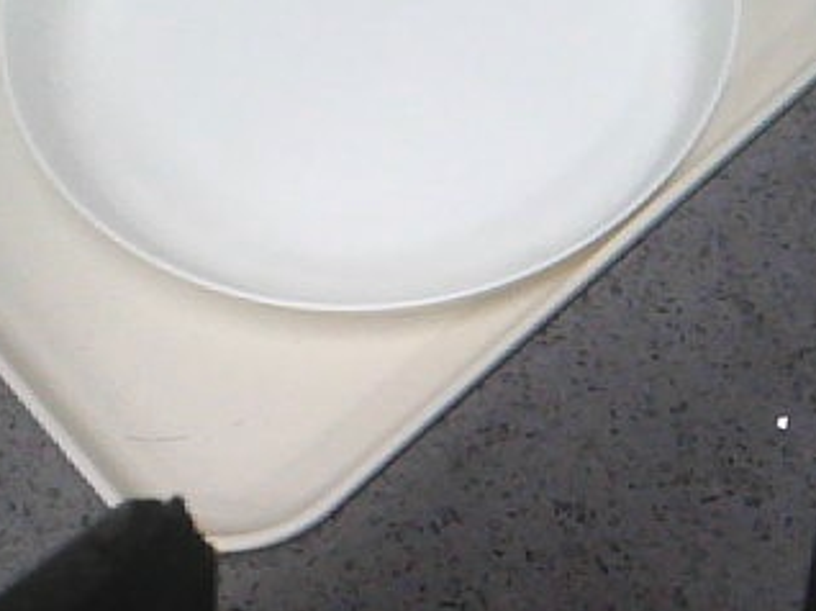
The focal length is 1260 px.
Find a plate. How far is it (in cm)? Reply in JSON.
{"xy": [365, 24], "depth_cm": 33.4}
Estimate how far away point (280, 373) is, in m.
0.293
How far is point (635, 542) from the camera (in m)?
0.276
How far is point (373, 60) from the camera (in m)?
0.329
